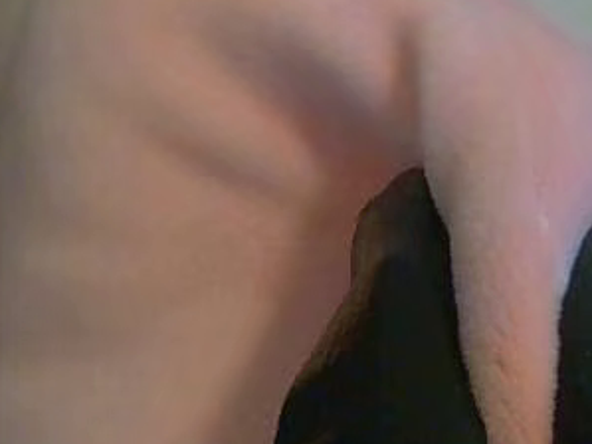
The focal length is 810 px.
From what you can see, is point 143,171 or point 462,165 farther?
point 143,171

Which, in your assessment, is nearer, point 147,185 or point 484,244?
point 484,244

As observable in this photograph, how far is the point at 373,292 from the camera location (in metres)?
0.070

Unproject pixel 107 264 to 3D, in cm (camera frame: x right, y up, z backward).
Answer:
(-2.8, -0.6, -12.9)

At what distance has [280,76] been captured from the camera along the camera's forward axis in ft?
0.364

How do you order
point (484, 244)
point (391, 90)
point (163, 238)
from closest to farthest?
point (484, 244)
point (391, 90)
point (163, 238)

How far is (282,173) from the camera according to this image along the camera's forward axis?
0.370 ft

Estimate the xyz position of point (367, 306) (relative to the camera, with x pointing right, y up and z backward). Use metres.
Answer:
(0.006, -0.007, -0.070)

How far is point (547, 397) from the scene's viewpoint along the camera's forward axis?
0.207 feet

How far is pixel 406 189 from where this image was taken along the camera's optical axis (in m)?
0.080

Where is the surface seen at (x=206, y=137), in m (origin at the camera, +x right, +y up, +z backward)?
(-0.013, 0.012, -0.120)

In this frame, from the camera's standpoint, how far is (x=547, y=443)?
0.204 ft

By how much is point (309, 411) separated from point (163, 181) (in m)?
0.065

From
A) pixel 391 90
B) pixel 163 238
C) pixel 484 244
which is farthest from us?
pixel 163 238

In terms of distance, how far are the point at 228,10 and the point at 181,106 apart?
0.016m

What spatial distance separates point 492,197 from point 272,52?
5.0 cm

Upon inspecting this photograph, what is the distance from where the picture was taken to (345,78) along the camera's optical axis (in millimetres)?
101

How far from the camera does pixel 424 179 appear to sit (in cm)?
8.0

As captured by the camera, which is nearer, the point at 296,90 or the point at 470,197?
the point at 470,197

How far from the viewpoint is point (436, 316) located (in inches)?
2.66
